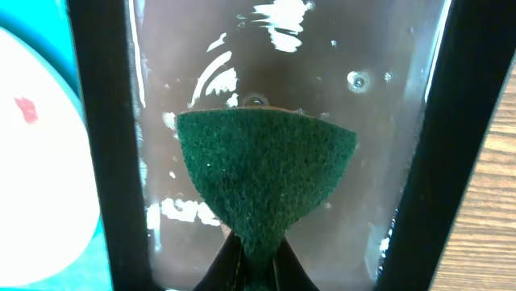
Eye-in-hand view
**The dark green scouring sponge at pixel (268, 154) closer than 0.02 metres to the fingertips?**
no

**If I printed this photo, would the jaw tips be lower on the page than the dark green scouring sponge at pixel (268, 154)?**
yes

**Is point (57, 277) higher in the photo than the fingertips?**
no

